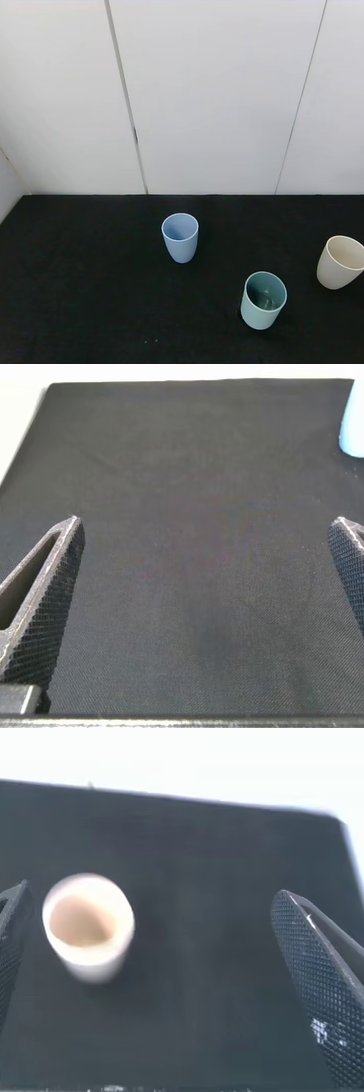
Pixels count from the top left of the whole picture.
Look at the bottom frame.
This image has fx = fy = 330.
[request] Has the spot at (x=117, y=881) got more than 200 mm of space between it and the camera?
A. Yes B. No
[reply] A. Yes
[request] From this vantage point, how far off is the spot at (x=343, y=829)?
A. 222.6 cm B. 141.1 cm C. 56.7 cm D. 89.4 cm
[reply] C. 56.7 cm
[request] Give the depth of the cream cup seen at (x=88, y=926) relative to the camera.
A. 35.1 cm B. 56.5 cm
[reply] A. 35.1 cm
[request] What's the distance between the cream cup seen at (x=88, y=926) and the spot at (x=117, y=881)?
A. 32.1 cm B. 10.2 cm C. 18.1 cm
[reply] B. 10.2 cm
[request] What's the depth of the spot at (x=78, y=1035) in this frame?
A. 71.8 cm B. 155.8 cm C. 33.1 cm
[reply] C. 33.1 cm
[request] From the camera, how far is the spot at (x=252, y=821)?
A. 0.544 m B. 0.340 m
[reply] A. 0.544 m
